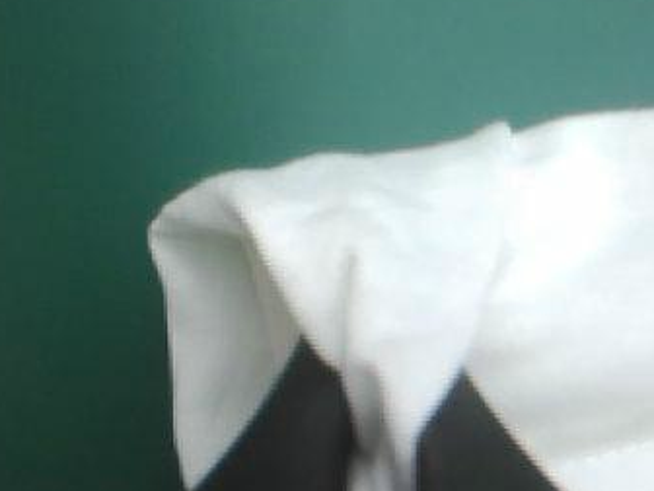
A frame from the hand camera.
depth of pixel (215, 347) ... 15.2 centimetres
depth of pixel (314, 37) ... 16.7 centimetres
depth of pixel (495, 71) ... 16.3 centimetres
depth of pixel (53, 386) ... 16.1 centimetres
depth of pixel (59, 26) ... 17.2 centimetres
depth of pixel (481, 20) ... 16.5 centimetres
